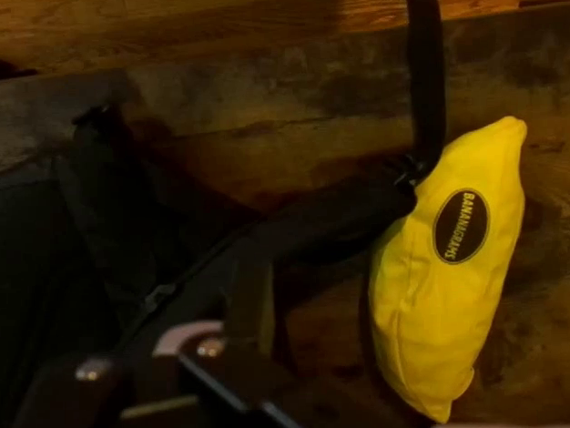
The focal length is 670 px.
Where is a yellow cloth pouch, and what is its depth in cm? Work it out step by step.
Pixel: (446, 247)
Endpoints: (398, 392), (487, 125)
Span in the image = √((487 - 398)² + (392 - 125)²) = 281 px
Actual span ≈ 18.2 cm
Distance from the camera = focal length · actual span / span in the image = 670 · 18.2 / 281 = 43.4 cm
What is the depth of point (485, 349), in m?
0.478
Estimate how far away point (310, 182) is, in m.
0.444
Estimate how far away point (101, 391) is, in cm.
10.0
